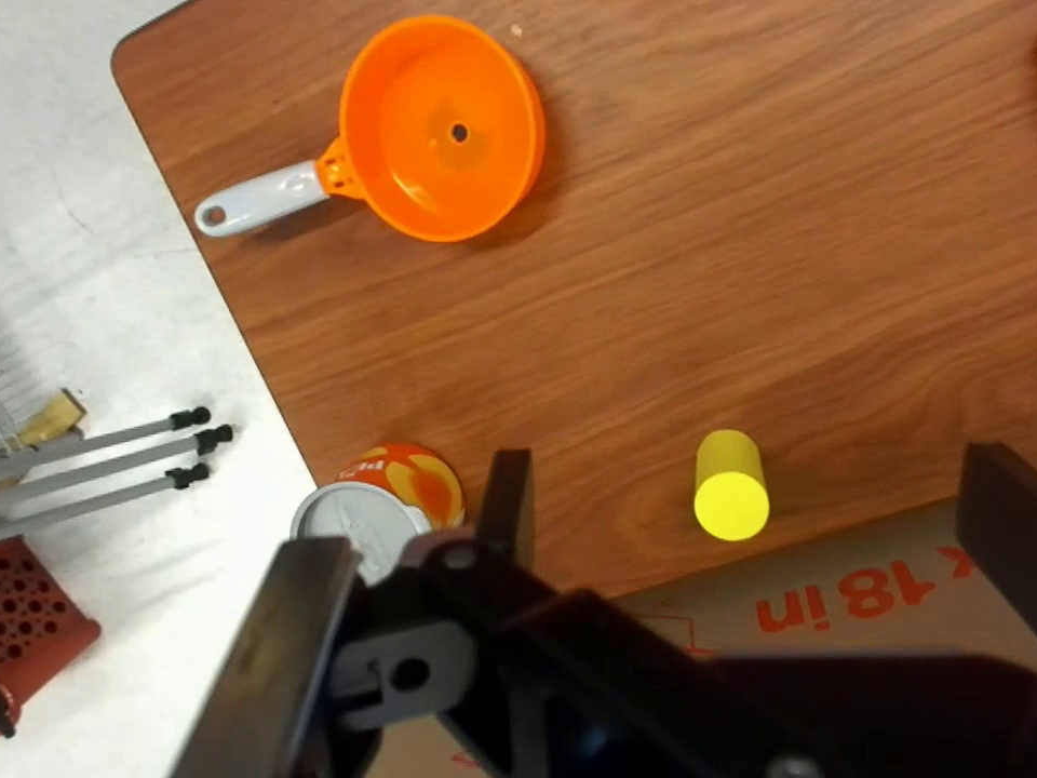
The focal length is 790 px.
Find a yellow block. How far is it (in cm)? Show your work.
Location: (731, 490)
Edges: (696, 485), (765, 485)
Span in pixels = 765 − 696 = 69 px
Physical span ≈ 2.8 cm
Distance = focal length × physical span ÷ span in pixels = 790 × 2.8 ÷ 69 = 32.1 cm
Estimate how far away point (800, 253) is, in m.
0.35
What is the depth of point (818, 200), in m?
0.34
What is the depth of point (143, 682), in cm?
138.1
